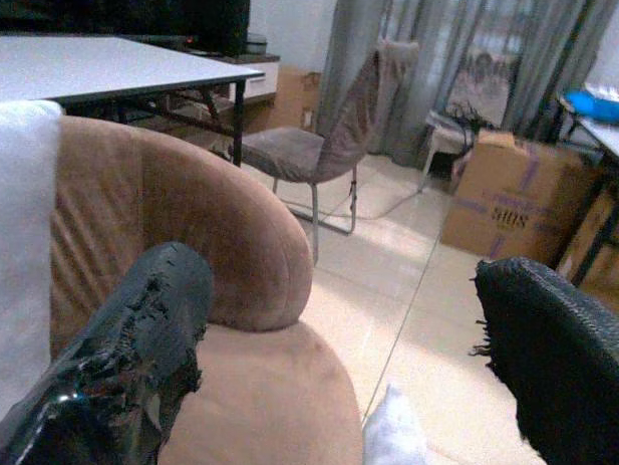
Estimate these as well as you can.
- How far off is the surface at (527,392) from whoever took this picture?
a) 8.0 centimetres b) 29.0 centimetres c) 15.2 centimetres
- a
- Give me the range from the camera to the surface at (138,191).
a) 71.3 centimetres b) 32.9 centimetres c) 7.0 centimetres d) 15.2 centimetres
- a
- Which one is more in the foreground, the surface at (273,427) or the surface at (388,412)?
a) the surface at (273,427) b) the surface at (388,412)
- a
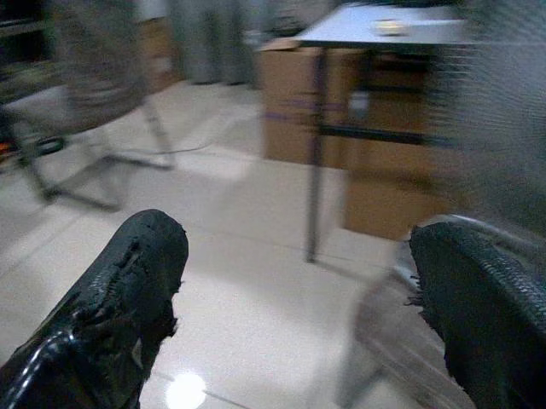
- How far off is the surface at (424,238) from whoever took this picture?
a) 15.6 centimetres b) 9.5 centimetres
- b
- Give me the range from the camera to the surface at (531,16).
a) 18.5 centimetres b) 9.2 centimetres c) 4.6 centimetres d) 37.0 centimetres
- d
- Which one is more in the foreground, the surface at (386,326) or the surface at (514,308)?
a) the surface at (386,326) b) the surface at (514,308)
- b
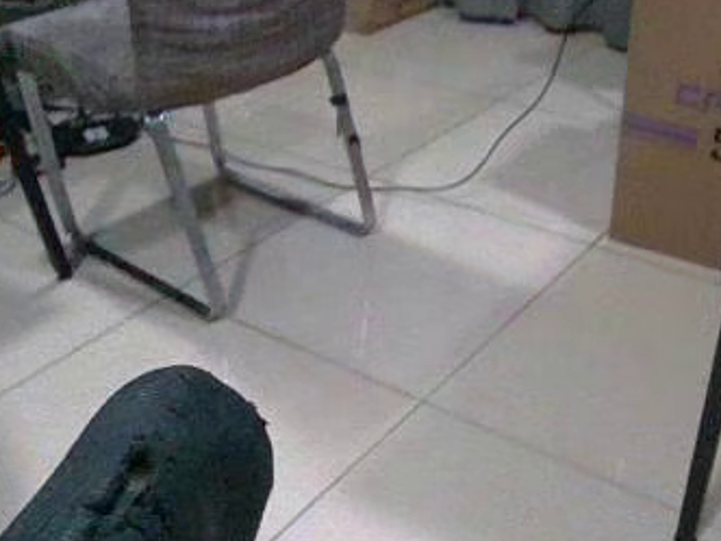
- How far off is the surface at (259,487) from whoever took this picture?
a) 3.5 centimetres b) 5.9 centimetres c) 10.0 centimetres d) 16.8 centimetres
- c
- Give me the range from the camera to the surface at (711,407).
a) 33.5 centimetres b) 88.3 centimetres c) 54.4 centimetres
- b
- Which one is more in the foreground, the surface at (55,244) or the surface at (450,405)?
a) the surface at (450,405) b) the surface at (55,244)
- a
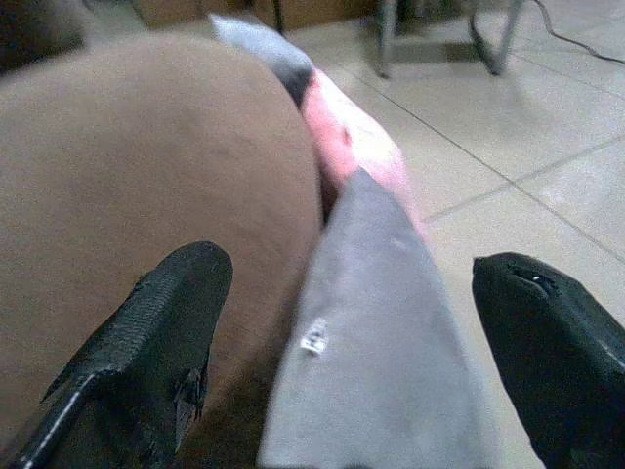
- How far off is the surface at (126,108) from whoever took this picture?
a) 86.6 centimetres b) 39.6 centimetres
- b
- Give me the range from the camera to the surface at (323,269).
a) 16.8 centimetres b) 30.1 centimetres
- b
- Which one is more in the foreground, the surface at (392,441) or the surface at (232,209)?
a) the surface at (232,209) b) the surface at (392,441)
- b
